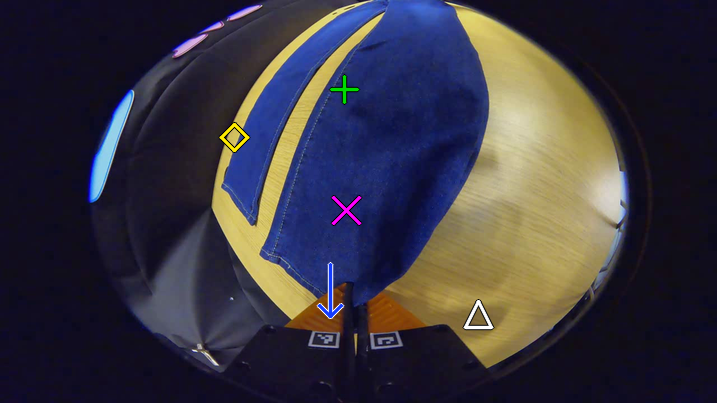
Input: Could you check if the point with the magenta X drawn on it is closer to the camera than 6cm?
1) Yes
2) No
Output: 2
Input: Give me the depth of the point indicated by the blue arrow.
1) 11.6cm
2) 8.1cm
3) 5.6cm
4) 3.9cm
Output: 2
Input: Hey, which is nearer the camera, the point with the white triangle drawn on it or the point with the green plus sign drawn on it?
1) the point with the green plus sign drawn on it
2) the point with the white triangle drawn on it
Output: 2
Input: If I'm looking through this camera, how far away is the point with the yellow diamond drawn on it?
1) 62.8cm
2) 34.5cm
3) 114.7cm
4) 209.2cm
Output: 2
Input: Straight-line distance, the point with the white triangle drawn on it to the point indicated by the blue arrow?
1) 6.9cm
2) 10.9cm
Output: 2
